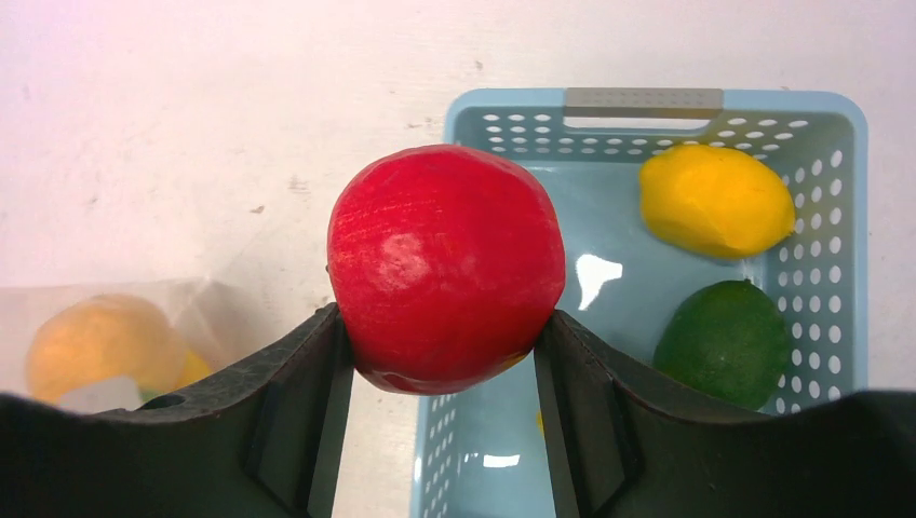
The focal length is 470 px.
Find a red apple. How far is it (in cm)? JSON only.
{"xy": [446, 258], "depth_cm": 11.5}
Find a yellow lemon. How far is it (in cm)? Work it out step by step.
Position in the image: (716, 207)
Edges: (717, 148), (717, 257)
Size in pixels = 257 − 148 = 109 px
True size ≈ 6.2 cm
Distance = focal length × true size / size in pixels = 470 × 6.2 / 109 = 26.7 cm
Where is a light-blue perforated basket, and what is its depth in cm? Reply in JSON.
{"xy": [580, 134], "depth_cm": 28.4}
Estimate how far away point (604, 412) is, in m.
0.079
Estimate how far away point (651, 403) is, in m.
0.071
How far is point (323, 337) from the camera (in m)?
0.111
